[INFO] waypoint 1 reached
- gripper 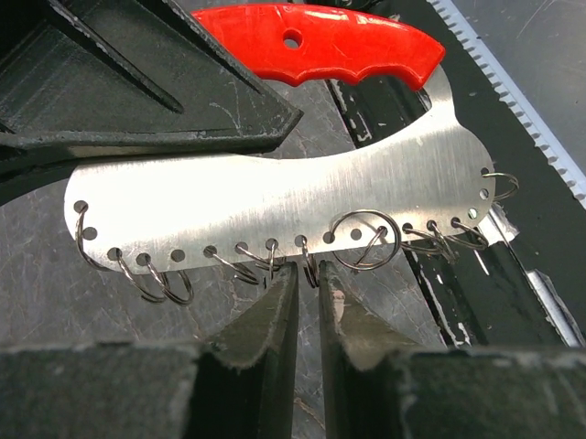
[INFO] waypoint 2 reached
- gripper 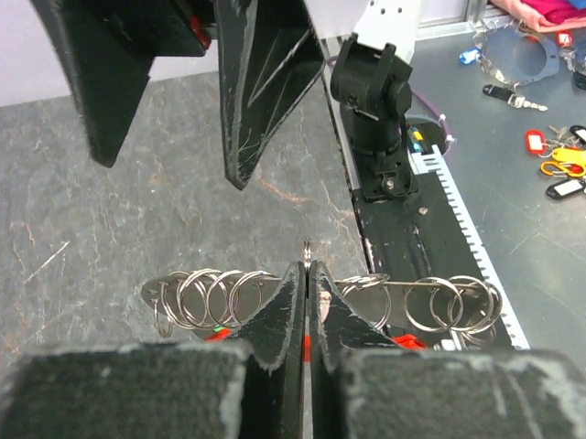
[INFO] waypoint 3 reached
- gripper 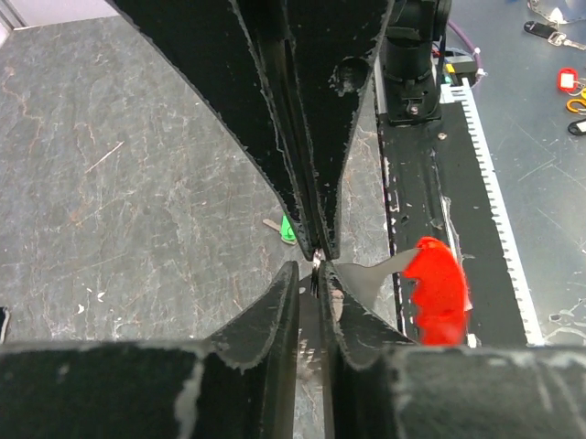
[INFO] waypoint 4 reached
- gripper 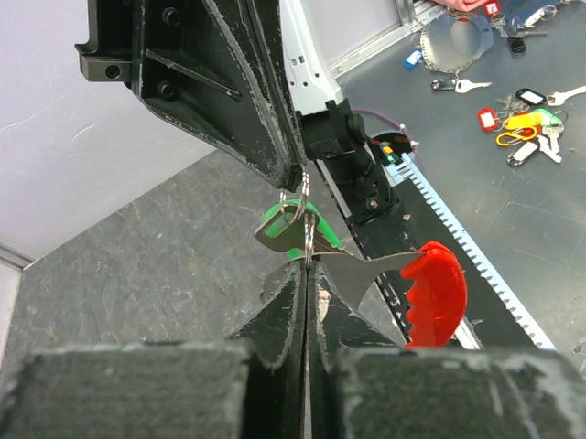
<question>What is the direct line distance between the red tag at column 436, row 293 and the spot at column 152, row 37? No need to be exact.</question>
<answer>Looks like 16 cm.</answer>
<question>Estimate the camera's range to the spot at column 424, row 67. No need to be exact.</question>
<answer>It's roughly 70 cm from the lens.</answer>
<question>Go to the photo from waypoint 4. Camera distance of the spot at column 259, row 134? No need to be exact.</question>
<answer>Roughly 15 cm from the viewpoint.</answer>
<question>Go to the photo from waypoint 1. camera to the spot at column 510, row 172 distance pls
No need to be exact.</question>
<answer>That's 27 cm.</answer>
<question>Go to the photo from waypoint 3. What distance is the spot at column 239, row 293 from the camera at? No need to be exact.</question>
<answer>Around 43 cm.</answer>
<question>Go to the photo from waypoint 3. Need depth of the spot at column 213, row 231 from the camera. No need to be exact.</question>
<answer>Estimated at 48 cm.</answer>
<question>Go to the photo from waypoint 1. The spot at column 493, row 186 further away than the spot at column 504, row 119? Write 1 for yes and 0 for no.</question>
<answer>0</answer>
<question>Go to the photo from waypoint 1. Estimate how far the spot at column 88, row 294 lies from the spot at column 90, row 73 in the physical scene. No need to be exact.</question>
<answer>Approximately 29 cm.</answer>
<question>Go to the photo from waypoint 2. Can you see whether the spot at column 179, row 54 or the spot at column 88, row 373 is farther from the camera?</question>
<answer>The more distant is the spot at column 179, row 54.</answer>
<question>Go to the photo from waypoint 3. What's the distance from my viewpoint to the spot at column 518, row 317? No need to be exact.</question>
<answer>That's 37 cm.</answer>
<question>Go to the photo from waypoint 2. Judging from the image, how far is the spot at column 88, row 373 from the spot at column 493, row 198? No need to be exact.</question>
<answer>Roughly 51 cm.</answer>
